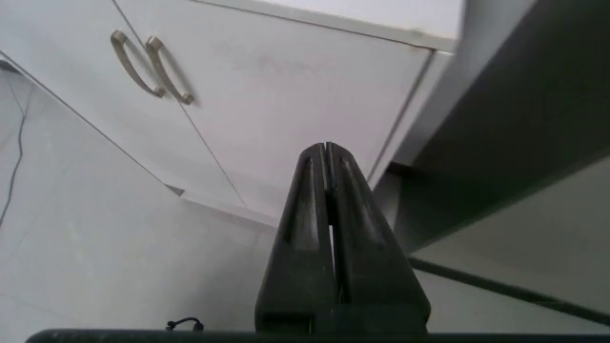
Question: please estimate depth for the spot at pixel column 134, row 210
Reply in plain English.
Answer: About 109.8 centimeters.

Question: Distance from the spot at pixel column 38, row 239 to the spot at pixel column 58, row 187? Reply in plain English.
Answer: Just about 19.5 centimeters.

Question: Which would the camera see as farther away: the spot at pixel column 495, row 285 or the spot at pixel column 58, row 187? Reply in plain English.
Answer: The spot at pixel column 58, row 187 is deeper.

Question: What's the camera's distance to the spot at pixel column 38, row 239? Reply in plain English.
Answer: The camera is 107.8 centimeters from the spot at pixel column 38, row 239.

